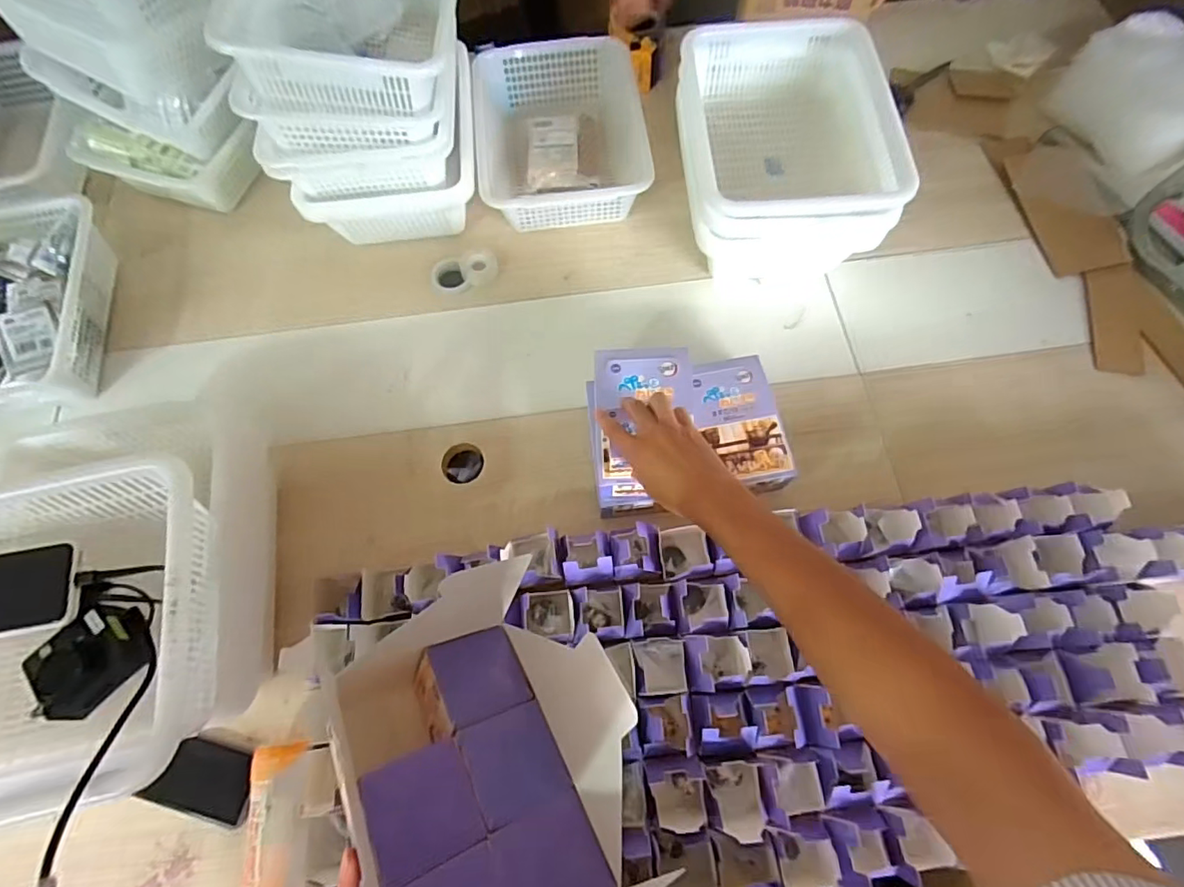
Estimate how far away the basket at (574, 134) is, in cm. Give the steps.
Edges: (564, 38), (564, 228)
Actual size ≈ 31.7 cm
Size in pixels = 228 − 38 = 190 px
Focal length ≈ 550 px
Depth = focal length × actual size ÷ size in pixels = 550 × 31.7 ÷ 190 = 91.8 cm
